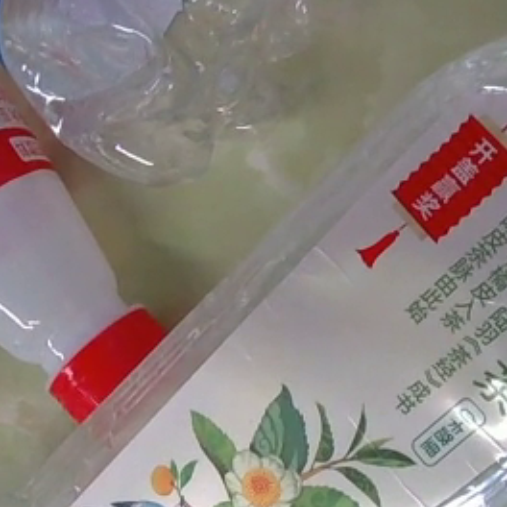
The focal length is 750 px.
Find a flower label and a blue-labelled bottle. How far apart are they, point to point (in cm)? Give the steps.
Flower label: pixel (413, 348), depth ≈ 11.4 cm
Blue-labelled bottle: pixel (141, 16), depth ≈ 15.0 cm
Gap across the image ≈ 7.6 cm
Depth gap = 15.0 − 11.4 = 3.6 cm
Total distance = √(gap across the image² + depth gap²) = √(7.6² + 3.6²) = 8.4 cm
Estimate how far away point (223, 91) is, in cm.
15.9
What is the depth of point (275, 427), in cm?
12.2
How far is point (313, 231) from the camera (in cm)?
12.3
